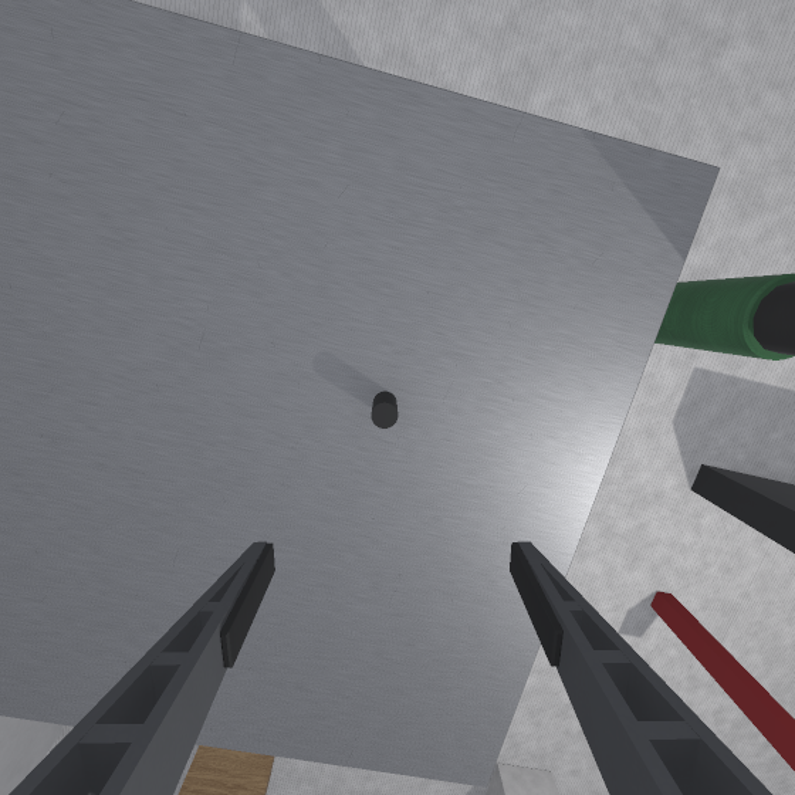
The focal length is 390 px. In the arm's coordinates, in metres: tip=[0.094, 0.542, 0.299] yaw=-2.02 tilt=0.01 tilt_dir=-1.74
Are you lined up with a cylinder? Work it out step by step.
Cylinder: at (384, 410)
Spot straight below the gripper: (389, 371)
Offset right in the picture ~ -0.005 m
Offset up in the picture ~ -0.031 m
Picture right, in the arm's axes = (cos(yaw), sin(yaw)) = (cos(-2.02), sin(-2.02)) = (-0.434, -0.901)
Picture up, in the arm's axes = (-sin(yaw), cos(yaw)) = (0.901, -0.434)
Move = offset right * picture right + offset up * picture up = -0.005 * (-0.434, -0.901) + (-0.031) * (0.901, -0.434) = (-0.026, 0.018) m
Goal = tip + move = (0.094, 0.542) + (-0.026, 0.018) = (0.068, 0.560) m
Length of the move = sqrt((-0.026)**2 + 0.018**2) = 0.032 m
Lined up (within 0.02 m)? 0.032 >= 0.02, so no
